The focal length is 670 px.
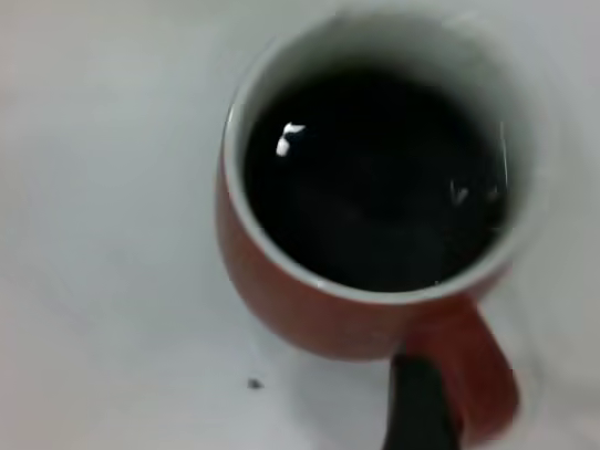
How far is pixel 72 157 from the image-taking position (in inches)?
10.23

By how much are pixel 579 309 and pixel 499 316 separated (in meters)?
0.031

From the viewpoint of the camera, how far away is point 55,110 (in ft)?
0.867

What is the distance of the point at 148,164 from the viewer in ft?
0.852

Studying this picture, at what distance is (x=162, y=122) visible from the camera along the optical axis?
0.266 meters

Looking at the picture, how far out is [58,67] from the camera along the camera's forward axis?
0.269 m

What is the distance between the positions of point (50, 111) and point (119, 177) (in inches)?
1.54

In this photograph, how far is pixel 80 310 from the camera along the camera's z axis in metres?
0.245

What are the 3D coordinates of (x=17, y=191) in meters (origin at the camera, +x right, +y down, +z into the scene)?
(-0.107, -0.013, 0.255)

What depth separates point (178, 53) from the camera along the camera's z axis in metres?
0.274

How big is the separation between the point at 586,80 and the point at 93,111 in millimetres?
200

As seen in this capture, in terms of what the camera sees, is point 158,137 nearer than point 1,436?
No

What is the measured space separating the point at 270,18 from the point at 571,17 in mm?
127

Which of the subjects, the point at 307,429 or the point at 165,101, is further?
the point at 165,101

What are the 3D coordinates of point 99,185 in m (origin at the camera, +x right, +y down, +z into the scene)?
(-0.077, -0.015, 0.257)

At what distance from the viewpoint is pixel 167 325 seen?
0.806 feet
